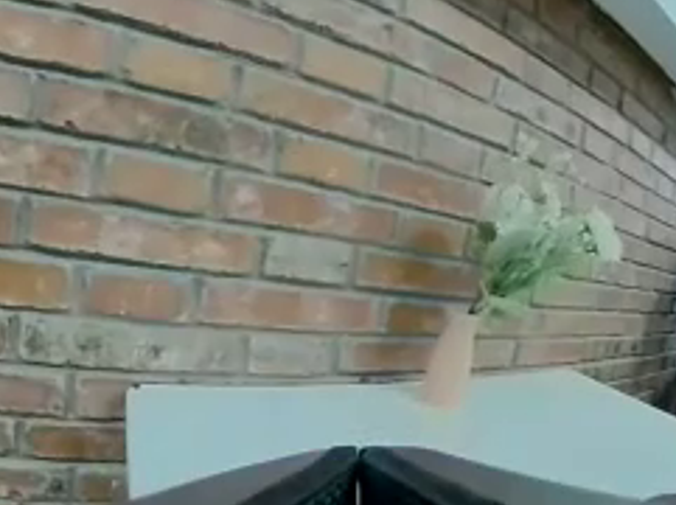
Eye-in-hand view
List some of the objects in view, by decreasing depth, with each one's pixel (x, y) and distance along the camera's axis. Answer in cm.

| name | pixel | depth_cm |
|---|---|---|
| pink vase | [444, 382] | 52.5 |
| white flower bouquet | [528, 237] | 48.1 |

